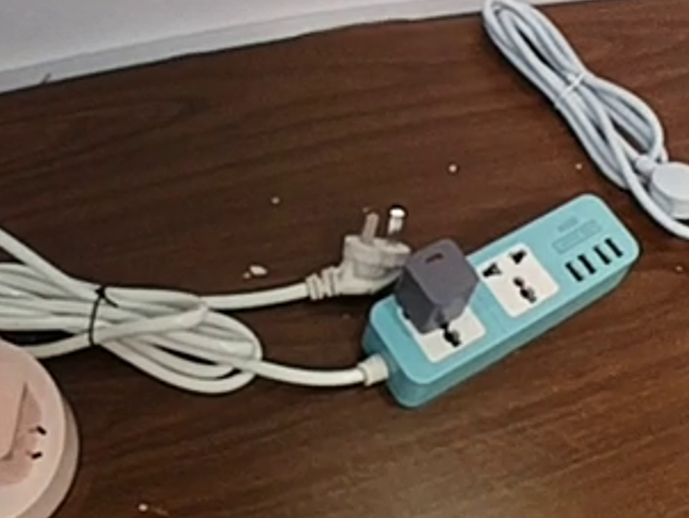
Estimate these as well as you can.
<question>I'd like the distance from the camera to the grey plug at (434, 286). [centimetres]</question>
<answer>34.9 cm</answer>
<question>How far is the teal socket at (505, 290) to the grey plug at (434, 286)? [centimetres]</question>
<answer>5.8 cm</answer>
<question>I want to know how far the teal socket at (505, 290) is from the camera. [centimetres]</question>
<answer>39.0 cm</answer>
<question>Can you tell how far the spot at (149, 240) is from the camera? [centimetres]</question>
<answer>42.2 cm</answer>
<question>Estimate depth: the spot at (457, 110). [centimetres]</question>
<answer>49.4 cm</answer>
